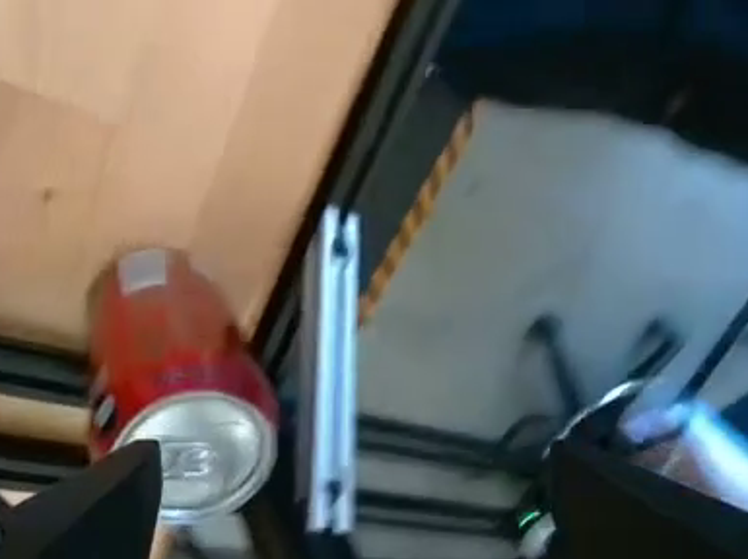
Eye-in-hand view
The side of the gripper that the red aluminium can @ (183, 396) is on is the left.
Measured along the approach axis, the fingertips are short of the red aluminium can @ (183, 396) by 88 mm.
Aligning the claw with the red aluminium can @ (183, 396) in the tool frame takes 45 mm left and 26 mm down.
